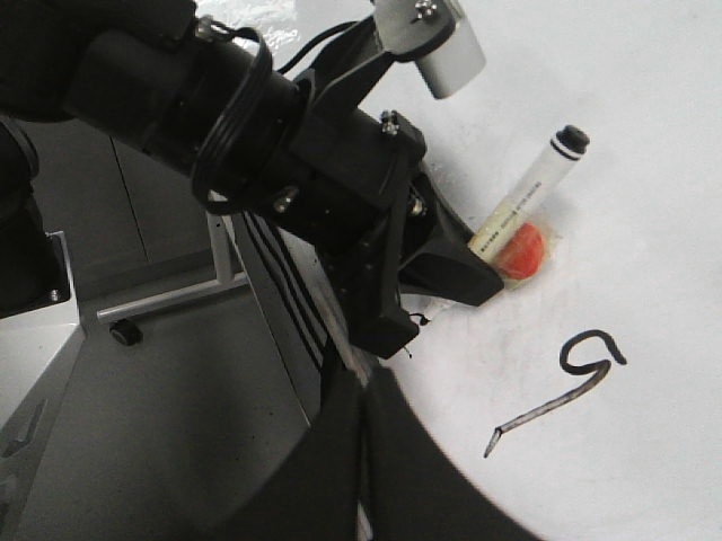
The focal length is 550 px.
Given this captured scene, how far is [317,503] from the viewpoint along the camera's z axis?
0.221 ft

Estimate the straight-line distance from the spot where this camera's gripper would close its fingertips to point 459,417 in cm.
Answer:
19.9

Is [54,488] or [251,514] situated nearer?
[251,514]

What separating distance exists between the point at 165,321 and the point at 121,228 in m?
0.306

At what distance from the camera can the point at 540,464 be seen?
0.269 m

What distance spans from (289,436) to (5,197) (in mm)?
991

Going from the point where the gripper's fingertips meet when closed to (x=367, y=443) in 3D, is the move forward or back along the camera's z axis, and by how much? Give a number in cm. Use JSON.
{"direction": "back", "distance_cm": 3.3}

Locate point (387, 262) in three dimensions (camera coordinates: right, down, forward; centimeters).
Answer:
(0.9, 0.1, 23.0)

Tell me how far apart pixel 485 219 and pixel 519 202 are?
0.128 feet

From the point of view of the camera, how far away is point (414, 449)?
0.262 feet

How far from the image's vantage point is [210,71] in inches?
8.34

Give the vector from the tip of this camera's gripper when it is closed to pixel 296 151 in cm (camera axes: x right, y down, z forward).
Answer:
(-2.9, -7.6, 10.9)

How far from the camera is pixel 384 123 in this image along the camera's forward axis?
24.3cm

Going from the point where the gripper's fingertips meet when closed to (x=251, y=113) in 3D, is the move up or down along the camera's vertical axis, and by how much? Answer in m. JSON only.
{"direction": "up", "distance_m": 0.088}

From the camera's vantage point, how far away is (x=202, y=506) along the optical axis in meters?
1.178

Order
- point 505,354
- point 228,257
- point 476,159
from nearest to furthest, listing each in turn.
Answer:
point 505,354 < point 476,159 < point 228,257

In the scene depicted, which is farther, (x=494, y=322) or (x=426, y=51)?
(x=494, y=322)

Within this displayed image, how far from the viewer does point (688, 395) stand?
0.782ft

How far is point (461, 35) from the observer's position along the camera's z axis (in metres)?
0.209

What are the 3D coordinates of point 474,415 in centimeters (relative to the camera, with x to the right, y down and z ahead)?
(5.8, 8.4, 29.6)

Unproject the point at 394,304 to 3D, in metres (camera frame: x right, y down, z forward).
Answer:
(0.012, 0.019, 0.228)

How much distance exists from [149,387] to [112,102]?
1.278 metres

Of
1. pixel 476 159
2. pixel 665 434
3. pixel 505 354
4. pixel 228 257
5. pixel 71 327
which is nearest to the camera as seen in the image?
pixel 665 434

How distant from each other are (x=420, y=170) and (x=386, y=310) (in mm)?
81

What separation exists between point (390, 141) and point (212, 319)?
1.325 m

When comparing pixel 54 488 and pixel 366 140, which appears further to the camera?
pixel 54 488

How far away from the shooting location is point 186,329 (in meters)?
1.462
